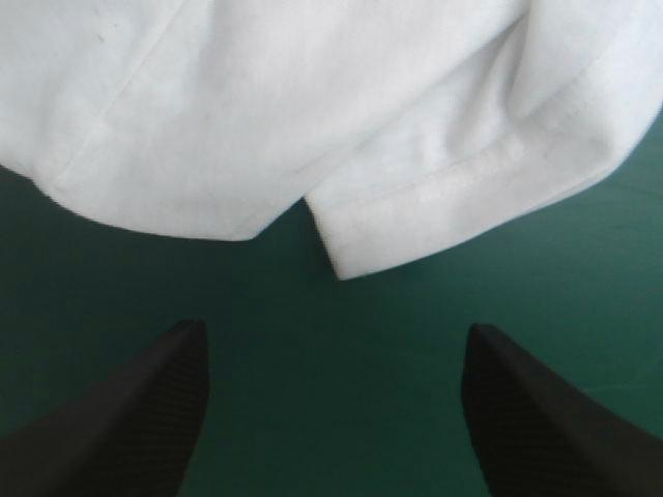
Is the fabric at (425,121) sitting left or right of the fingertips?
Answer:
From what I can see, right.
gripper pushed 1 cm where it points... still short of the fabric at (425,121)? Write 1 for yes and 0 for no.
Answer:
1
